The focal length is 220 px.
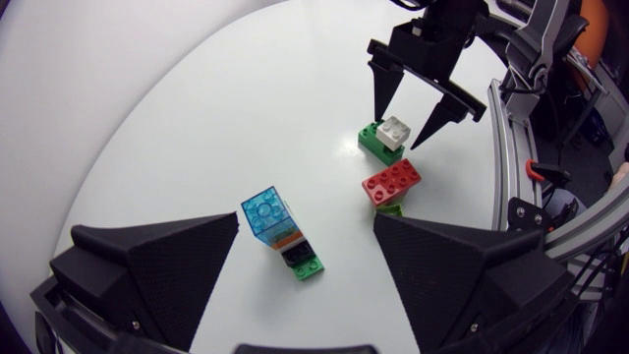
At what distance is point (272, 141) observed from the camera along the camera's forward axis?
35.2 cm

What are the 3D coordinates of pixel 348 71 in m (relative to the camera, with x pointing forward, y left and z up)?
(0.420, -0.089, 0.179)

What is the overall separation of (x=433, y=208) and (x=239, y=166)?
0.940ft

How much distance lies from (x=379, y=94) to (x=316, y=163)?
5.05 inches

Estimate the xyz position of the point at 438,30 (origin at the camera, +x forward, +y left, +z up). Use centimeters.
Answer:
(16.0, -13.0, 12.5)

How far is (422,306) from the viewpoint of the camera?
6.4 cm

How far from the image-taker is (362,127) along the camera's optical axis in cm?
33.7

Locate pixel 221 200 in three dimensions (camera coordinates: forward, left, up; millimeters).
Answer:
(308, 121, -58)

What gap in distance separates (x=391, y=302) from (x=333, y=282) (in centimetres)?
7.3

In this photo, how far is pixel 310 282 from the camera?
0.230m

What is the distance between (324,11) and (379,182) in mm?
657

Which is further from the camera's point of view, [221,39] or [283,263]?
[221,39]

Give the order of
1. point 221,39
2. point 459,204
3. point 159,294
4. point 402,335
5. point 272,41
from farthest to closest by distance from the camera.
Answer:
1. point 221,39
2. point 272,41
3. point 459,204
4. point 402,335
5. point 159,294

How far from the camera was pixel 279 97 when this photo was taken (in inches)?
15.99

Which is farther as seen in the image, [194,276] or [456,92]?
[456,92]

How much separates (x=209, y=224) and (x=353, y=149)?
0.262 meters

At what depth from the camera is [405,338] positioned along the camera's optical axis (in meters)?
0.171

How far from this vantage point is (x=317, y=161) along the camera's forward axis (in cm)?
31.7

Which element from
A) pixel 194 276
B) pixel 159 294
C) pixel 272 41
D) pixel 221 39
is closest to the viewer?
pixel 159 294

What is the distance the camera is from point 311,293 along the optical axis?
22.3 centimetres

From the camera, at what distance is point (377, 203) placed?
22.2 cm

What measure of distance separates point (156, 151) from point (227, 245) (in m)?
0.404
